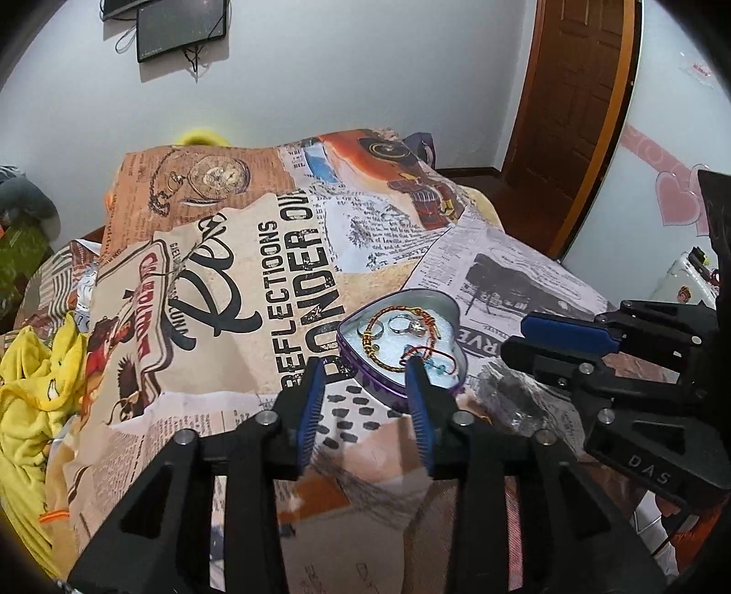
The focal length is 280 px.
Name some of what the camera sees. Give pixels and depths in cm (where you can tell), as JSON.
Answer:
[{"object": "newspaper-print bedspread", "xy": [219, 283], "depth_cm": 25.7}, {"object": "brown door", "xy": [580, 90]}, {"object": "red-and-gold beaded bracelet", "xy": [373, 338]}, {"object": "silver ring", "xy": [404, 325]}, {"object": "purple heart-shaped tin", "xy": [449, 313], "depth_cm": 22.5}, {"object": "yellow cloth", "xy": [31, 364]}]

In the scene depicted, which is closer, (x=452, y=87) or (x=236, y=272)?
(x=236, y=272)

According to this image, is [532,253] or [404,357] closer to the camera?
[404,357]

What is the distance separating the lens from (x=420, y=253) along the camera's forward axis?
1.036 ft

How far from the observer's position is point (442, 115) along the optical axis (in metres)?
1.452

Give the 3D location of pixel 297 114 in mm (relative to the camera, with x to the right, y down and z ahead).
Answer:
(-332, -872, 1126)

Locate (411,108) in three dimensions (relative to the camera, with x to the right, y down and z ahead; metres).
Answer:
(0.257, -1.069, 1.342)

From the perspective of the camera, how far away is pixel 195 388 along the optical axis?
16.9 cm

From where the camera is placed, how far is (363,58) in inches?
40.29

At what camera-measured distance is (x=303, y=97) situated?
1.075 meters

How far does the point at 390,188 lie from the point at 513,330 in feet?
1.299

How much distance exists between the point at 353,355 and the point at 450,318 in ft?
0.276

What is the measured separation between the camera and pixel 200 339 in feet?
0.687

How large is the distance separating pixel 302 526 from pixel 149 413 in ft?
0.436

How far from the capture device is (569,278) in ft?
0.988

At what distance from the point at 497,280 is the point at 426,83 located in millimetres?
1537

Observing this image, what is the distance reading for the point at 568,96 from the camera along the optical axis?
109.0 centimetres

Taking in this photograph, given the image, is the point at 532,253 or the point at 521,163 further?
the point at 521,163
